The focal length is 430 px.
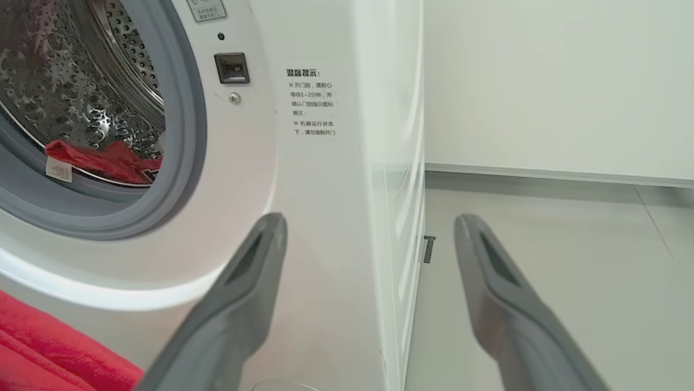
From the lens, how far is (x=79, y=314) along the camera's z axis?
1.504 ft

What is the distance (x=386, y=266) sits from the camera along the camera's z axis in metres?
0.370

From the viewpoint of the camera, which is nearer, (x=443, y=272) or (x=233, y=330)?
(x=233, y=330)

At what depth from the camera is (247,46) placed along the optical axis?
0.950 ft

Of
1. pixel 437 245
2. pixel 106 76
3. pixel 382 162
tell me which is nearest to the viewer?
pixel 382 162

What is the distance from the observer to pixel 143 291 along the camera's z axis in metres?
0.440

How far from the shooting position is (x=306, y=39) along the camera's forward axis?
10.32 inches

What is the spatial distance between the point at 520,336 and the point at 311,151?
0.779ft

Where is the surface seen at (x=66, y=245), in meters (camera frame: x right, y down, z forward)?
(-0.288, 0.051, 0.438)

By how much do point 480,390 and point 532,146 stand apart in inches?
19.42

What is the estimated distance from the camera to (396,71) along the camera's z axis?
37.3 centimetres

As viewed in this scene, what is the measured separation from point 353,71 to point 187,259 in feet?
0.819

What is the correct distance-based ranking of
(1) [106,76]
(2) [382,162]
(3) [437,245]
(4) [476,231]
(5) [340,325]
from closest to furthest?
(4) [476,231] < (2) [382,162] < (5) [340,325] < (1) [106,76] < (3) [437,245]

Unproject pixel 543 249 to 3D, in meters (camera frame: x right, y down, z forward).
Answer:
(0.379, 0.102, 0.819)

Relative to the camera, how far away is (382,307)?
0.374 meters

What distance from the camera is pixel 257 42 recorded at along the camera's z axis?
28.6 centimetres

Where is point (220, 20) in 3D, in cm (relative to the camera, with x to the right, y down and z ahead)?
(-8.3, -11.3, 28.5)

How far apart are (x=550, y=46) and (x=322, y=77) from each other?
62.7 centimetres

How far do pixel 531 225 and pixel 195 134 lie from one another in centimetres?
75.1

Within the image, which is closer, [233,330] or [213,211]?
[233,330]

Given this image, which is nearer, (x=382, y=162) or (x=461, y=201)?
(x=382, y=162)

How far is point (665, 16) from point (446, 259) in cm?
53.3

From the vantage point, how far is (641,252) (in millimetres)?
787
